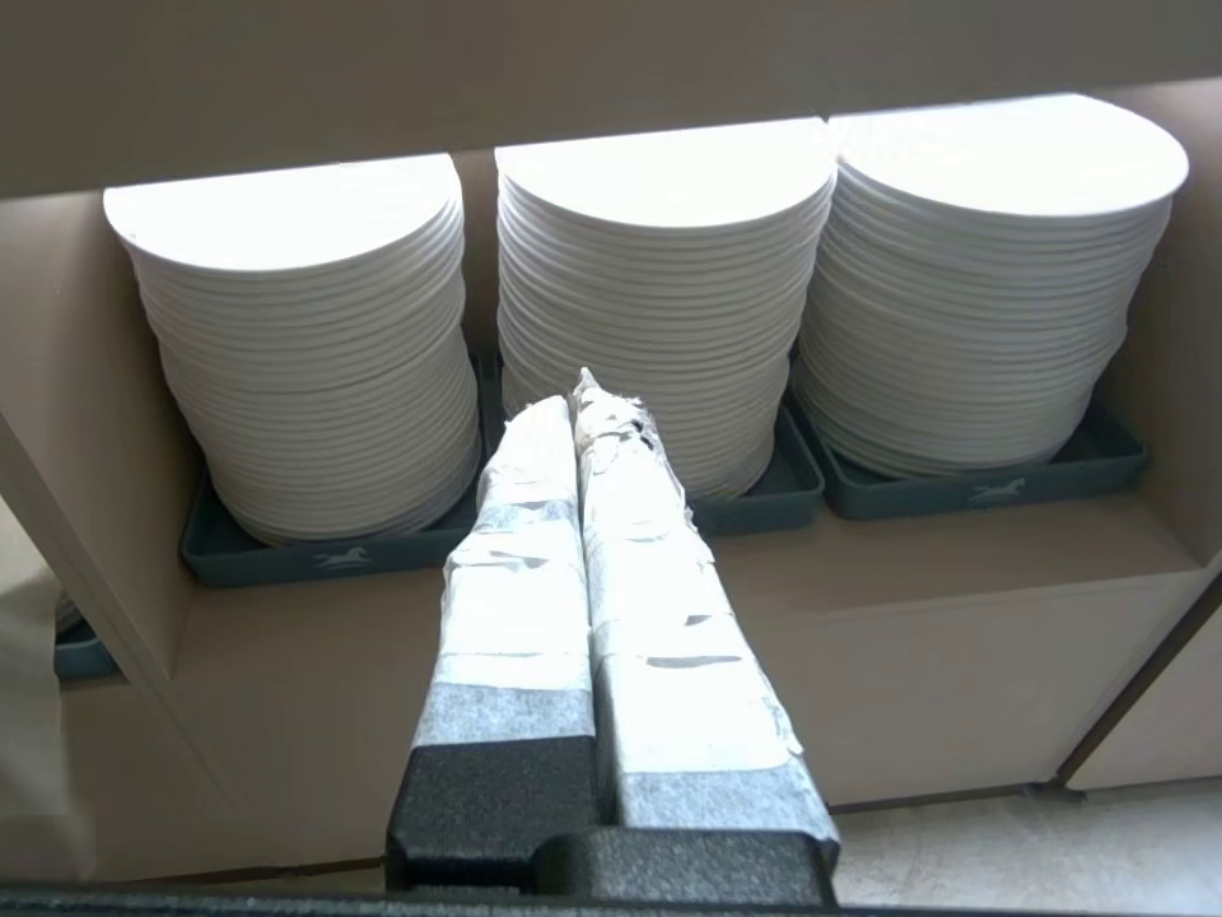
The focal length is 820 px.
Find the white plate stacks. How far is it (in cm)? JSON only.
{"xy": [668, 292], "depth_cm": 52.6}
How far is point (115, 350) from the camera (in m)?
0.566
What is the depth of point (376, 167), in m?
0.572
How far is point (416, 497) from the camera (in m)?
0.652
